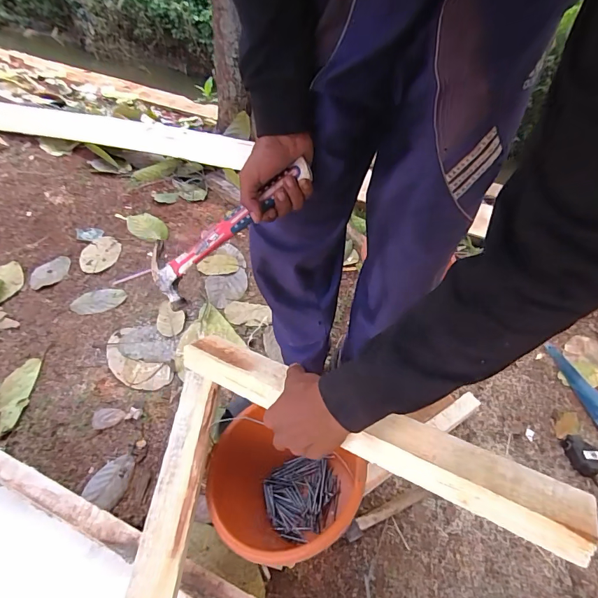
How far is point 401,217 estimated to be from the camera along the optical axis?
21.44 inches

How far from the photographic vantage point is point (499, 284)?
0.882ft

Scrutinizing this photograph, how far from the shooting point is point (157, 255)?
572mm

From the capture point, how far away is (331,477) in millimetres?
702

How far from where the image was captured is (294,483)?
2.328 feet

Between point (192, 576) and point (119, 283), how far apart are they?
31.44 inches

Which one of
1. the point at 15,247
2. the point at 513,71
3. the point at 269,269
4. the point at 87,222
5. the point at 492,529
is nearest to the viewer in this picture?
the point at 513,71

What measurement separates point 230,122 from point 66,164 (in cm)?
70.3

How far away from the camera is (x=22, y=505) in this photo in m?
0.72

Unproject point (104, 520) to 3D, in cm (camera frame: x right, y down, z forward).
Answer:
(-31.2, 35.6, 61.7)

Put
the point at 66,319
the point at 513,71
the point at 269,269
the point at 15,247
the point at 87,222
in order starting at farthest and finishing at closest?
the point at 87,222 > the point at 15,247 > the point at 66,319 > the point at 269,269 > the point at 513,71

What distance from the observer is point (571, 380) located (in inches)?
40.59

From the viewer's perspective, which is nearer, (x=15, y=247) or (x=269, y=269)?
(x=269, y=269)

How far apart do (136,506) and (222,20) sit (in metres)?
1.68

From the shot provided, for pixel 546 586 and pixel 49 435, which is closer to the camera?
pixel 546 586

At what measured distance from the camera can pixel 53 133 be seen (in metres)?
1.97

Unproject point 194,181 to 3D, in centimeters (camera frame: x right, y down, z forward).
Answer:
(-41.7, -46.9, 158.2)

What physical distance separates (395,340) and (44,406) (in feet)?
2.77

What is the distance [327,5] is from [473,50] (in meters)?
0.17

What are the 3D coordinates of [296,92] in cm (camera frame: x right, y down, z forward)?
(-0.3, -24.9, 48.2)

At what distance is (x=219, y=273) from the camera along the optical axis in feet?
3.90

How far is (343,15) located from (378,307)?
0.39 m
